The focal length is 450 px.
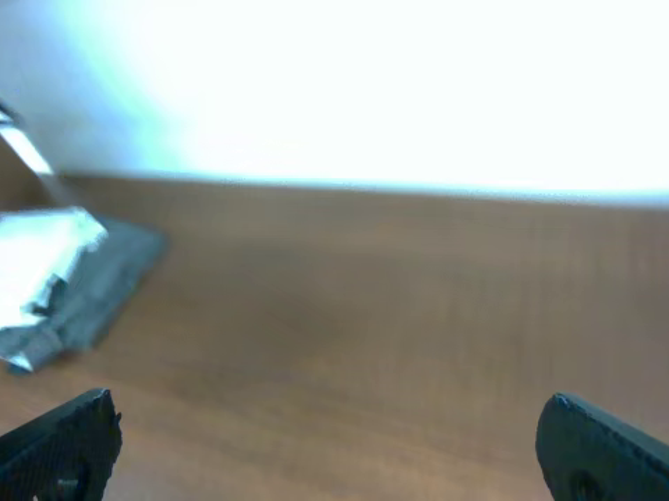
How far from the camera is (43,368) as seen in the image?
637mm

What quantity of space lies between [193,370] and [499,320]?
0.393 m

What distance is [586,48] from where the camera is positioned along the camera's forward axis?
1.716 ft

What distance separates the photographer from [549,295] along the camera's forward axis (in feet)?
1.839

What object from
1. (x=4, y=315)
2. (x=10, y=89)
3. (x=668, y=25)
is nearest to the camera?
(x=668, y=25)

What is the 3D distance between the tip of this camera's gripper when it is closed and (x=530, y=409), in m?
0.448

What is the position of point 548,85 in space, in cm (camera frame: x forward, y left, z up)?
(56.7, -26.8, 20.7)

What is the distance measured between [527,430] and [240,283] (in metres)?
0.423

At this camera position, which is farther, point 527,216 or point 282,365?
point 527,216

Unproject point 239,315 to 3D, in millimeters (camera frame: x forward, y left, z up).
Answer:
(636, 135, -91)

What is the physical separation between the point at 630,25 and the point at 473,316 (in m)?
0.368

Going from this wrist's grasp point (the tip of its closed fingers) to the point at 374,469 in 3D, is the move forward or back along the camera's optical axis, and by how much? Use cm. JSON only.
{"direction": "forward", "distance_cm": 36.5}

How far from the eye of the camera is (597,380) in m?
0.478

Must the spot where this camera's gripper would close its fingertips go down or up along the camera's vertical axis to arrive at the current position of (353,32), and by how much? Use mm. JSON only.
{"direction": "up", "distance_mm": 323}

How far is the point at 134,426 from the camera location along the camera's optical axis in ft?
1.792

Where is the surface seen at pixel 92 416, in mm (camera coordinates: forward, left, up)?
(85, 46, -32)

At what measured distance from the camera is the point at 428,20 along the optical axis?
0.554 meters

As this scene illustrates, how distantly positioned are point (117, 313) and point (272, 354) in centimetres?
27.3

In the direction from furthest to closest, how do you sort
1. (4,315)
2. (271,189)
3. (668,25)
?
(271,189), (4,315), (668,25)

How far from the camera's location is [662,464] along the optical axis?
0.064 metres

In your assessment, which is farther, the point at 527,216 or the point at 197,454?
the point at 527,216

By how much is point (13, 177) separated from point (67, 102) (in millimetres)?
285

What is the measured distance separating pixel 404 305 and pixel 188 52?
507mm

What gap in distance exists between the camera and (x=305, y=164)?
2.590ft

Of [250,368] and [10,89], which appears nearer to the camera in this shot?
[250,368]

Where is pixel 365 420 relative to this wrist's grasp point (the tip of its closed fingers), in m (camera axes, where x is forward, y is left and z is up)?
(0.402, -0.036, -0.153)

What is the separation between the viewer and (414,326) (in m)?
0.568
